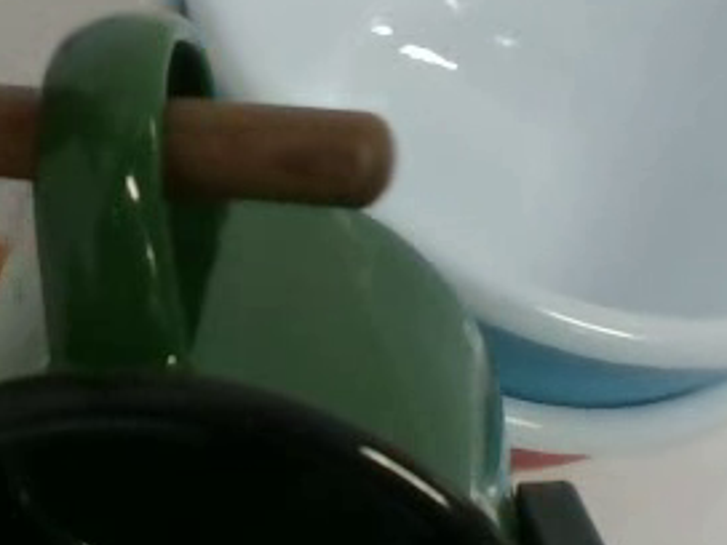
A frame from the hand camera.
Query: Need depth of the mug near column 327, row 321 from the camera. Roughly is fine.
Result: 17cm
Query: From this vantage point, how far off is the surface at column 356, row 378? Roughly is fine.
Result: 16cm
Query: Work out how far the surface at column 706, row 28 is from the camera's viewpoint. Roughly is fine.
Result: 33cm
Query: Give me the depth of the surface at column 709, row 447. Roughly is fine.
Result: 34cm
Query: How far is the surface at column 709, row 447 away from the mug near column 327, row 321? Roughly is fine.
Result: 19cm
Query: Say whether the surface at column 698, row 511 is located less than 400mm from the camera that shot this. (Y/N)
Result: Y
